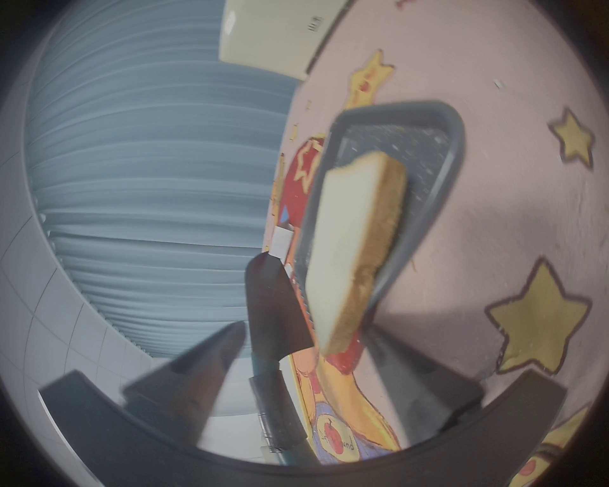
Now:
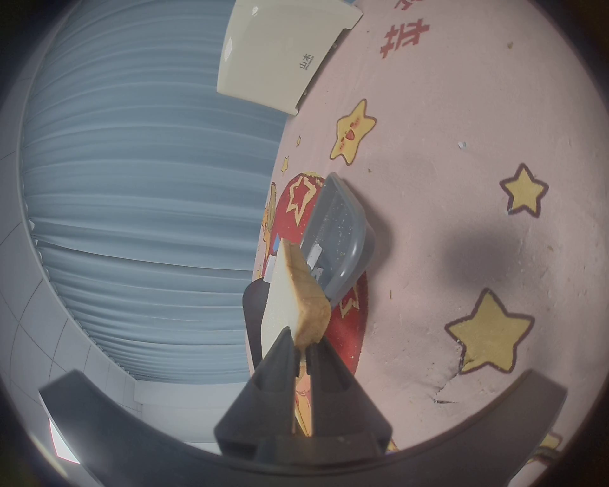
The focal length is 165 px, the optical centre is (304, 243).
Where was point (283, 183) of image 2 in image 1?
[292, 152]
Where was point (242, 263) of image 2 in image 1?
[251, 240]
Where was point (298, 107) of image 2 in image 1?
[308, 72]
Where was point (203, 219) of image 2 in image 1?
[213, 196]
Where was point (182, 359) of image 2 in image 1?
[194, 334]
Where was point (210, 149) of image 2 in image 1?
[218, 124]
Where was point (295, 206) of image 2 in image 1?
[303, 173]
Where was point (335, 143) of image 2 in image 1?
[348, 97]
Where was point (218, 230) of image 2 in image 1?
[227, 207]
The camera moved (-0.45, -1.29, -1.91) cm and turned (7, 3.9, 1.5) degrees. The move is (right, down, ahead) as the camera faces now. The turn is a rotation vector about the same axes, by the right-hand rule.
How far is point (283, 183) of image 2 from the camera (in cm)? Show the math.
Match in image 1: (292, 152)
Lens distortion: too large to triangulate
Estimated depth: about 30.3 cm
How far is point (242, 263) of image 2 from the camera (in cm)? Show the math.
Match in image 1: (251, 240)
Lens distortion: small
With the camera's turn undone = (251, 240) rotated by (-7, -3.9, -1.5) degrees = (238, 262)
Parallax in x = 238 - 242 = -4 px, too small to triangulate
Estimated depth: about 105.8 cm
